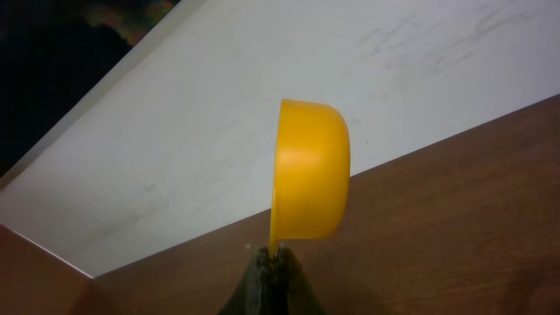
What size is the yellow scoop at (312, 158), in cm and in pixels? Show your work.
Physical span ~ 5.0 cm
Opposite edges: (306, 238), (317, 104)
Apparent span = sqrt((317 - 306)**2 + (238 - 104)**2) = 134 px
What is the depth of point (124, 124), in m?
0.540
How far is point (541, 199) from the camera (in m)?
0.303
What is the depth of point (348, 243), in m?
0.412
